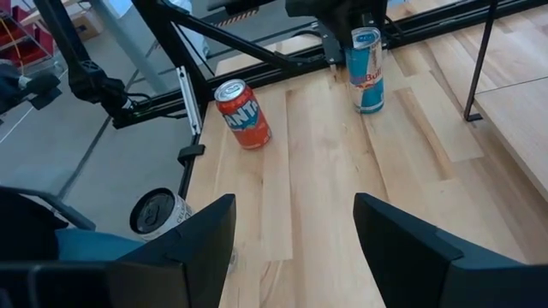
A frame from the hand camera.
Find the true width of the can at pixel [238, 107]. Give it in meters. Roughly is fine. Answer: It's about 0.06 meters across.
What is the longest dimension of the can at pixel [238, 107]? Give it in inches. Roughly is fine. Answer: That's around 5 inches.
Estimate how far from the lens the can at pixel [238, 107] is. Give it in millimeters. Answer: Approximately 446 millimeters.
